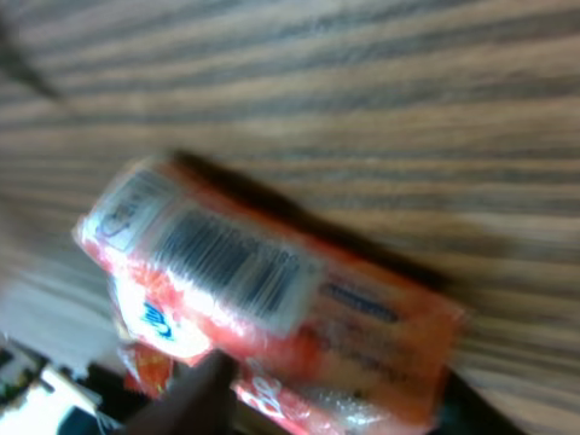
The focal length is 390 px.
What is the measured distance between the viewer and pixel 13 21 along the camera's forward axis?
0.300 feet

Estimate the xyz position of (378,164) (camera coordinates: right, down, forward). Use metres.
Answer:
(0.015, -0.009, 0.065)

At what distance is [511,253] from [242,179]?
54 millimetres

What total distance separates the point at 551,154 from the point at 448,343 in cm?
3.7

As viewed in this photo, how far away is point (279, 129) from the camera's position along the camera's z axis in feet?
0.234

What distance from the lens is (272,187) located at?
0.268 feet

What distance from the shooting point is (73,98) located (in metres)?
0.100

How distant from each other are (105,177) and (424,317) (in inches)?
3.73

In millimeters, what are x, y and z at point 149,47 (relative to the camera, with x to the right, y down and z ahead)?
(-26, -32, 75)

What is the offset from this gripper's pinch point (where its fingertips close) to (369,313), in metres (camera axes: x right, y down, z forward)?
(0.006, -0.017, -0.023)

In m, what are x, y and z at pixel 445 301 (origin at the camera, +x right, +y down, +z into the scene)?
(0.029, 0.016, 0.071)

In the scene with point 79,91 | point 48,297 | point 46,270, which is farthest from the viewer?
point 48,297

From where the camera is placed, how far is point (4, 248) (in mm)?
233

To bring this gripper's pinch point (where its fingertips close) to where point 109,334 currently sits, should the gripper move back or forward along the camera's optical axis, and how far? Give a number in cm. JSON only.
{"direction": "forward", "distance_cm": 15.0}

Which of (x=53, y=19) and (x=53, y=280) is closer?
(x=53, y=19)

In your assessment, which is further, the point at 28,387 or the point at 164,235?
the point at 28,387

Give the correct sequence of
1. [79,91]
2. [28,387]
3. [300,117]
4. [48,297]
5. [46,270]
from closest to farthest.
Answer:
1. [300,117]
2. [79,91]
3. [46,270]
4. [48,297]
5. [28,387]

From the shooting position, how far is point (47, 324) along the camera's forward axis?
1.086 ft

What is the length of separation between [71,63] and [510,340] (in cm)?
11.1

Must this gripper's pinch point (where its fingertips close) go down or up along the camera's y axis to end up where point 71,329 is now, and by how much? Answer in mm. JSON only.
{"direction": "down", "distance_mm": 46}

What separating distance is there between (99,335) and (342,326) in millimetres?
235

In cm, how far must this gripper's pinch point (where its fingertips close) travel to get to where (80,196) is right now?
9.6

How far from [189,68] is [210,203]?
0.027 metres

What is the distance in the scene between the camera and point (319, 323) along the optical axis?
0.072 meters

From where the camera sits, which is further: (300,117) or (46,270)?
(46,270)

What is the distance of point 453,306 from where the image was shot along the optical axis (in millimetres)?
71

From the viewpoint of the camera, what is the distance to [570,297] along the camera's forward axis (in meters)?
0.061
